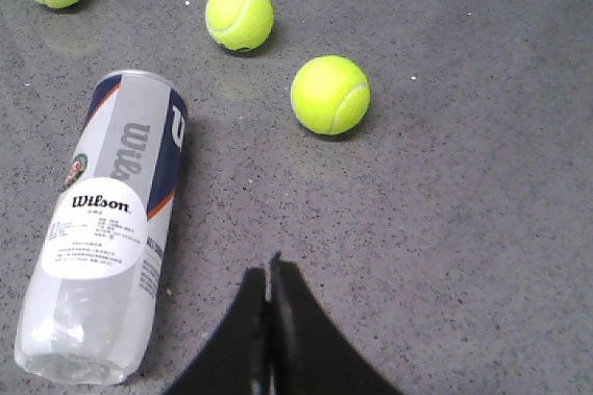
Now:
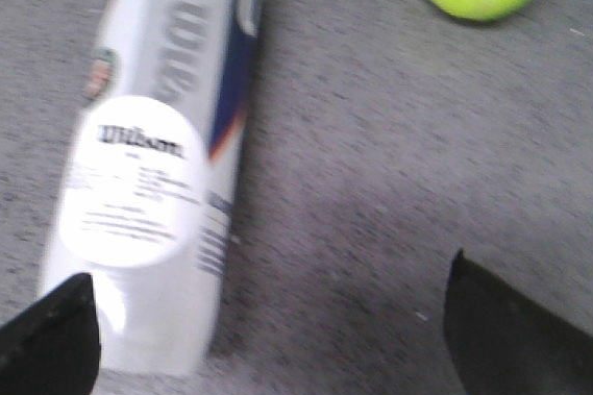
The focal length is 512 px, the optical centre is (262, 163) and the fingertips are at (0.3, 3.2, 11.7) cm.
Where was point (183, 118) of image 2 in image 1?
[131, 189]
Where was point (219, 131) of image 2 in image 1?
[156, 201]
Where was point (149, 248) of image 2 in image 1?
[104, 267]
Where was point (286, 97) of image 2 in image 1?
[207, 192]
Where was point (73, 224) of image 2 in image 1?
[51, 258]
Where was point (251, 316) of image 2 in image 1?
[181, 345]
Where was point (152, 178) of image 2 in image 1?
[108, 225]
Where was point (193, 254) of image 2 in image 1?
[135, 274]
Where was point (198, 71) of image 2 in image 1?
[143, 162]
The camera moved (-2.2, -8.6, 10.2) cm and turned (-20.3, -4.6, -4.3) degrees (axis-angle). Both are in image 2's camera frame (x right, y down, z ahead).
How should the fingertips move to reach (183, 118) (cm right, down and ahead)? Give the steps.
In image 1: (131, 189)
Lens distortion: small
Without the rotation = (131, 189) rotated by (20.3, 4.6, 4.3) degrees = (174, -5)
Parallax in y = -5 − 118 = -123 px
Pixels from centre = -5 − 163 = -168 px
Depth = (focal length × move down − pixels from centre × move ahead) ÷ parallax = (512 × (-8.6) − (-168) × 10.2) ÷ (-123) = (-4403.2 − (-1713.6)) ÷ (-123) = -2689.6 ÷ (-123) = 21.9 cm
Right of the camera = (x − centre x) × depth ÷ focal length = (183 − 262) × 21.9 ÷ 512 = -3.4 cm
Down from the camera = (y − centre y) × depth ÷ focal length = (118 − 163) × 21.9 ÷ 512 = -1.9 cm
From the fingertips = (right, down, depth) − fingertips = (-3.4, -1.9, 21.9) − (0.3, 3.2, 11.7) = (-3.7, -5.1, 10.2) cm
Between the fingers? no
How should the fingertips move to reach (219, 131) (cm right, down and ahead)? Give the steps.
In image 1: (156, 201)
Lens distortion: small
Without the rotation = (156, 201) rotated by (20.3, 4.6, 4.3) degrees = (200, 10)
Parallax in y = 10 − 131 = -121 px
Pixels from centre = 10 − 163 = -153 px
Depth = (focal length × move down − pixels from centre × move ahead) ÷ parallax = (512 × (-8.6) − (-153) × 10.2) ÷ (-121) = (-4403.2 − (-1560.6)) ÷ (-121) = -2842.6 ÷ (-121) = 23.5 cm
Right of the camera = (x − centre x) × depth ÷ focal length = (219 − 262) × 23.5 ÷ 512 = -2.0 cm
Down from the camera = (y − centre y) × depth ÷ focal length = (131 − 163) × 23.5 ÷ 512 = -1.5 cm
From the fingertips = (right, down, depth) − fingertips = (-2.0, -1.5, 23.5) − (0.3, 3.2, 11.7) = (-2.3, -4.7, 11.8) cm
Between the fingers? no
